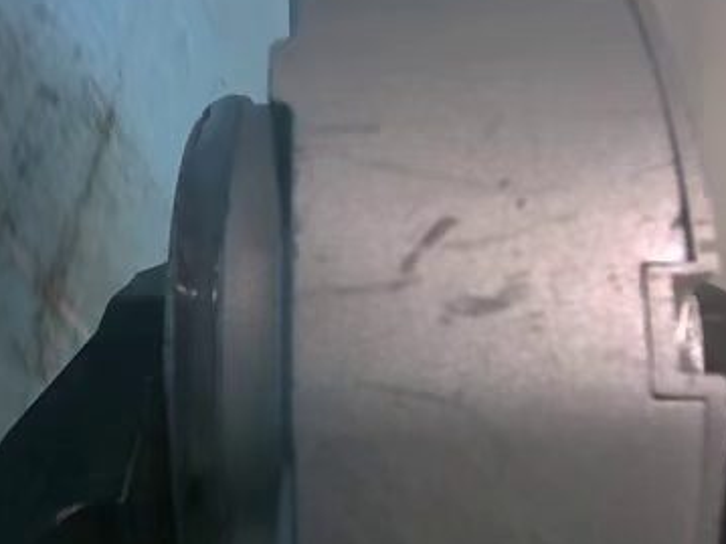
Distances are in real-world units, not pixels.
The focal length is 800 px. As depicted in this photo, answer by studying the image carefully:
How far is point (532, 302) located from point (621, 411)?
10 mm

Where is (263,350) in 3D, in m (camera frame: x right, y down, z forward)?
(-0.008, 0.006, 0.064)

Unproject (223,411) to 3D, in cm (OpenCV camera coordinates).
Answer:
(-1.1, 1.1, 6.5)

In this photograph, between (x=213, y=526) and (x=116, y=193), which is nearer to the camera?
(x=213, y=526)

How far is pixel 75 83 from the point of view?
0.487 feet

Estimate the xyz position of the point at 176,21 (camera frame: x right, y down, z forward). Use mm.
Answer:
(-49, -66, 202)

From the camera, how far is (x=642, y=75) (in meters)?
0.07

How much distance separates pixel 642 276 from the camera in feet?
0.20

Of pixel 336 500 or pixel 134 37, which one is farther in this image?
pixel 134 37

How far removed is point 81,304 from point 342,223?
9.8cm

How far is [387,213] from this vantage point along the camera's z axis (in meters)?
0.06

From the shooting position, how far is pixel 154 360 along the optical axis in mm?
72

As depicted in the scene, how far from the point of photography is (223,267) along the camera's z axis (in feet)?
0.21

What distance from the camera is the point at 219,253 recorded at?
6.5 centimetres

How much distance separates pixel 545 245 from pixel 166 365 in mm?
32

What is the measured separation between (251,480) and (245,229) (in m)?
0.02

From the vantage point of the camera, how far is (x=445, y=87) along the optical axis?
6.5 centimetres

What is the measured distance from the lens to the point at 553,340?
0.06 meters

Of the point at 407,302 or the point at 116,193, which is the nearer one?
the point at 407,302

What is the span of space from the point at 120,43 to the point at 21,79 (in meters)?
0.04

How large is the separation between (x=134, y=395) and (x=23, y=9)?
9.5 centimetres
